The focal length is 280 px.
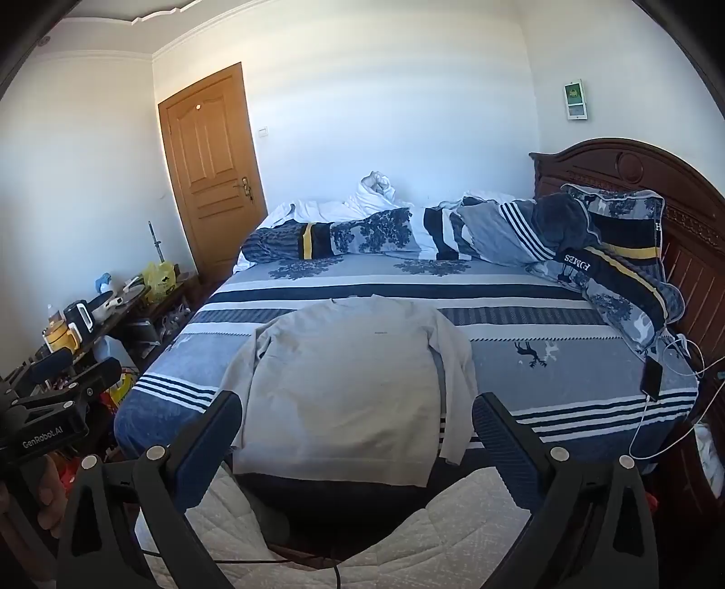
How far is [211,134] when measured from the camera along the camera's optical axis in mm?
1819

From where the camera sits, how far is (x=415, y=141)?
1781 mm

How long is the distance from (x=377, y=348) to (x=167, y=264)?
171.6cm

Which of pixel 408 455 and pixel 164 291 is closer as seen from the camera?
pixel 408 455

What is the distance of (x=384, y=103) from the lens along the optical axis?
164.2cm

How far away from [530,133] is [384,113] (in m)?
1.18

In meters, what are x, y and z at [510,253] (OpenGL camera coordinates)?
(0.586, 0.227, -0.965)

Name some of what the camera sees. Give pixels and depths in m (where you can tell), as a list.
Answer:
- cable (647, 405)
- light grey long-sleeved sweater (344, 385): 0.609 m

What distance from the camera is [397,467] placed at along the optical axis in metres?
0.44

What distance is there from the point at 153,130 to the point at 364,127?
2.00m

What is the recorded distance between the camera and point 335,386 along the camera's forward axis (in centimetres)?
61.4

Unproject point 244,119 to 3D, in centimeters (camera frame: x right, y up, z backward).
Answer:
(-95.0, 157.4, -175.3)

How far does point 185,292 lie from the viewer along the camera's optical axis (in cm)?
195.5

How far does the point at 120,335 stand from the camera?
1.43m

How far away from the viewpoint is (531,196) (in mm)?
1858

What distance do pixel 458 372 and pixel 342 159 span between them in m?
1.91

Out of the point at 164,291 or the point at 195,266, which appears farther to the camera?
the point at 195,266
